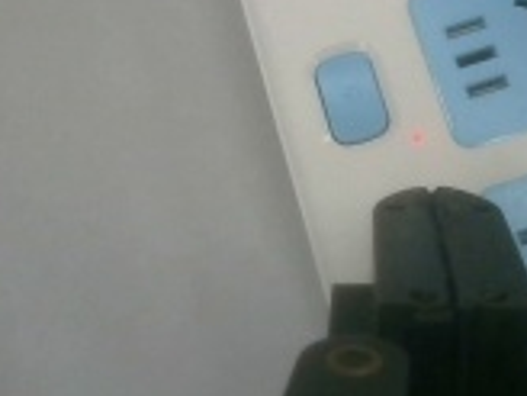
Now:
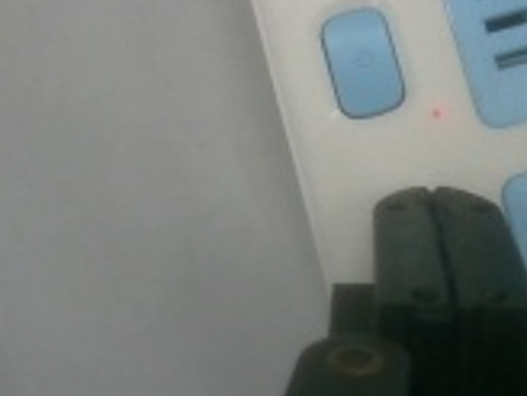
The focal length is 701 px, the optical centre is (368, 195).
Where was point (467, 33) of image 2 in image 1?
[441, 69]
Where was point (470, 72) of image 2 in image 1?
[444, 101]
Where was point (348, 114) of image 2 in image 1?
[340, 141]
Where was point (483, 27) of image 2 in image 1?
[455, 63]
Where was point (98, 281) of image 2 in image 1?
[120, 311]
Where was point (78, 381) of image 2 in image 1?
out of view
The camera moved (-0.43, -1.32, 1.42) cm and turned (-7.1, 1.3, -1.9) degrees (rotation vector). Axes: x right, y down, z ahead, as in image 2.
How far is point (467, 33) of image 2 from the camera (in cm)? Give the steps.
Match in image 1: (441, 69)
Lens distortion: small
Without the rotation = (441, 69) rotated by (7.1, -1.3, 1.9) degrees = (433, -20)
Shift in y = -20 − 33 = -53 px
Pixels from centre = -20 − 195 = -215 px
Depth = (focal length × move down − pixels from centre × move ahead) ÷ shift = (701 × (-1.32) − (-215) × 1.42) ÷ (-53) = (-925.32 − (-305.3)) ÷ (-53) = -620.02 ÷ (-53) = 11.7 cm
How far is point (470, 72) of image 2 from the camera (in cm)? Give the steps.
Match in image 1: (444, 101)
Lens distortion: small
Without the rotation = (444, 101) rotated by (7.1, -1.3, 1.9) degrees = (434, 13)
Shift in y = 13 − 72 = -59 px
Pixels from centre = 13 − 195 = -182 px
Depth = (focal length × move down − pixels from centre × move ahead) ÷ shift = (701 × (-1.32) − (-182) × 1.42) ÷ (-59) = (-925.32 − (-258.44)) ÷ (-59) = -666.88 ÷ (-59) = 11.3 cm
